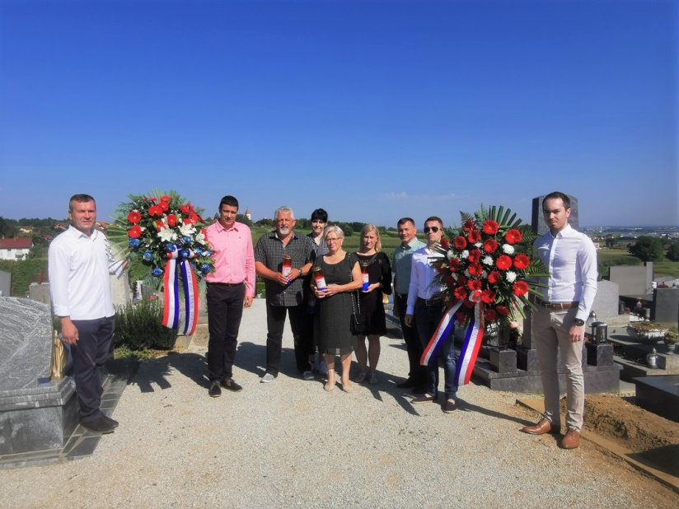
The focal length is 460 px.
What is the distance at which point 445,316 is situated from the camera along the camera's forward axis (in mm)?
4440

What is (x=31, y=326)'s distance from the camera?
13.0 feet

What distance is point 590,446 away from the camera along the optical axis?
3916 millimetres

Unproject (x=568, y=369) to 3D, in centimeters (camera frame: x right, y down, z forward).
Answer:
(192, 97, 390)

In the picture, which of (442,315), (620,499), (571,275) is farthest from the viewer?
(442,315)

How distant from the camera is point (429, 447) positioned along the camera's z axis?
391 cm

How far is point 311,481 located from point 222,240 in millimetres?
2770

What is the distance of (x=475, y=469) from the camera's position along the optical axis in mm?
3534

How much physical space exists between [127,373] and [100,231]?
7.56 feet

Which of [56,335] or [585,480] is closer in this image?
[585,480]

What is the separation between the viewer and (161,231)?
4.78 m

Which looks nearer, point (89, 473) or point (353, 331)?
point (89, 473)

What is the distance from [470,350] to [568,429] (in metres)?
1.02

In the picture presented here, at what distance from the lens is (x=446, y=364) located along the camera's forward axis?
4720mm

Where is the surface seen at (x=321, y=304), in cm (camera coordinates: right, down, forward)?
(-20, 57, 528)

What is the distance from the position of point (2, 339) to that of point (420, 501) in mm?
3574

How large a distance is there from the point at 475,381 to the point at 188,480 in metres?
3.60

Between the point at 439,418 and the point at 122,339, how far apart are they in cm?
527

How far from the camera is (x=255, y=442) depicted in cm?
403

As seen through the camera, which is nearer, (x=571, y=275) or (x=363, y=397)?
(x=571, y=275)

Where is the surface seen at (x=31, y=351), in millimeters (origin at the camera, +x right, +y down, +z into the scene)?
(-2609, 822, 3933)

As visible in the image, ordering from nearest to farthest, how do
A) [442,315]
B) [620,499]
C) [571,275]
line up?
[620,499] → [571,275] → [442,315]

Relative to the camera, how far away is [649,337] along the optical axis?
8.20 m
